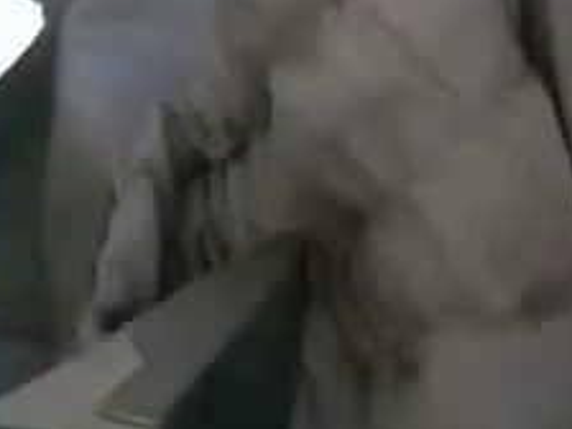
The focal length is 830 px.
Measured from the camera, the spot at (514, 213) is 8.8 cm away.
Measured from the camera, the spot at (259, 223) is 10.7 cm away.
Measured from the camera, the spot at (473, 146) is 8.8 cm away.
Measured from the camera, the spot at (279, 254) is 9.6 cm away.
Measured from the camera, the spot at (197, 292) is 8.6 cm away.
